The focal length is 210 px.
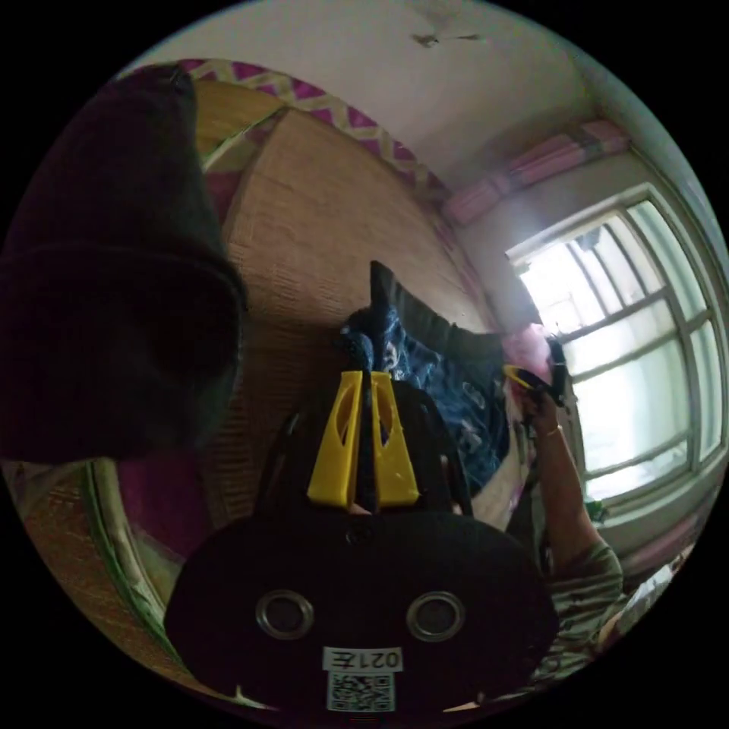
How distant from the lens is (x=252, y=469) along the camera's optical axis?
195 millimetres

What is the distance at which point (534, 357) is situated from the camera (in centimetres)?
110.3

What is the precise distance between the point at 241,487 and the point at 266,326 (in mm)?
196

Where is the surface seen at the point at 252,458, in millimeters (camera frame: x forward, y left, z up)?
(199, 126, -94)

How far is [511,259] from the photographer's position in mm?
1554

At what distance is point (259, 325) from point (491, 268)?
2.061 meters

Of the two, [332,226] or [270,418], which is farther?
[332,226]

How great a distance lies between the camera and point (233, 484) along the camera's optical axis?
0.577 feet

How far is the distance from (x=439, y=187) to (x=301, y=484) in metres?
2.611

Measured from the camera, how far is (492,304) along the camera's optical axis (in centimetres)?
164.3

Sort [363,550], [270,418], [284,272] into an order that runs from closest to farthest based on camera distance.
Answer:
[363,550]
[270,418]
[284,272]

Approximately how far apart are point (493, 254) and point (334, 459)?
2226 millimetres

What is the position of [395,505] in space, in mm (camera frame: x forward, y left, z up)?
(60, -8, -43)

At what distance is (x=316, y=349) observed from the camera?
304mm

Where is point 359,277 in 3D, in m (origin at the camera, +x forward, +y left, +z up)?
(0.441, 0.022, 0.204)

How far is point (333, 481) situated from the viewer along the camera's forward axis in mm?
65

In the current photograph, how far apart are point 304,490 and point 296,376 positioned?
8.69 inches

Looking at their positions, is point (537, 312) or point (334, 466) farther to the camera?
point (537, 312)

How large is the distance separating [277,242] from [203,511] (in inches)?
15.80

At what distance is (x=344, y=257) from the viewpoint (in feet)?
1.405

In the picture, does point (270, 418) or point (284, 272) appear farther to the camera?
point (284, 272)

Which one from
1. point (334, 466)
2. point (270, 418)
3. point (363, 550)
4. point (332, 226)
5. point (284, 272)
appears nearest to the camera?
point (363, 550)

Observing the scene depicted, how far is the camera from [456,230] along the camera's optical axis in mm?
1799
